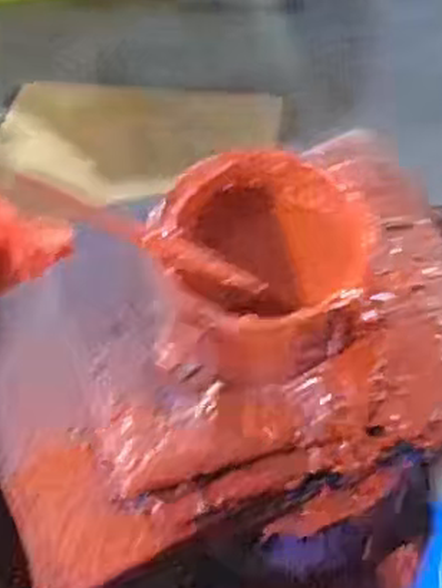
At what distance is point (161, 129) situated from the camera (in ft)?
4.191

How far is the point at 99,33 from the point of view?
1288 mm

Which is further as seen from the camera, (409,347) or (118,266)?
(118,266)

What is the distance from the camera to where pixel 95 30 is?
50.63 inches

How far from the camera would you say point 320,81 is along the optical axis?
1255mm

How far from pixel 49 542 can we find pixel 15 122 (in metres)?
0.788

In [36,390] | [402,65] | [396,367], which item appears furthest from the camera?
[402,65]

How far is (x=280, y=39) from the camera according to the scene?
123.9cm

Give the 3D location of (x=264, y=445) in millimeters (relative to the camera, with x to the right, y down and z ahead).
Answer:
(29, 100, 534)

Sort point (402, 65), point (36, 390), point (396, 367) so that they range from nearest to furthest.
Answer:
1. point (396, 367)
2. point (36, 390)
3. point (402, 65)

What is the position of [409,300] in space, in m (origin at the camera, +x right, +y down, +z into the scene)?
(0.129, 0.005, 0.544)

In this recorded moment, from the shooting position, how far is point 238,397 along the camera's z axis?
1.820ft

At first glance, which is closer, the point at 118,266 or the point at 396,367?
the point at 396,367

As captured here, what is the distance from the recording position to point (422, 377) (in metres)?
0.535

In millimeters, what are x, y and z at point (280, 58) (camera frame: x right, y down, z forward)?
(93, -362, 1241)

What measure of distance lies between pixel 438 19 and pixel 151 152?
1.676 feet

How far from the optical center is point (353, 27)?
49.75 inches

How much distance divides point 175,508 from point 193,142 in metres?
0.846

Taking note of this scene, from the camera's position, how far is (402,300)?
0.546 metres

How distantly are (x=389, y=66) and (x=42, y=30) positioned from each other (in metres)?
0.545

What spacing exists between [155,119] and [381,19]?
0.391 meters

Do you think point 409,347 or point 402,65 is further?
point 402,65

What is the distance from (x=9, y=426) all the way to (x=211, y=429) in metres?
0.157
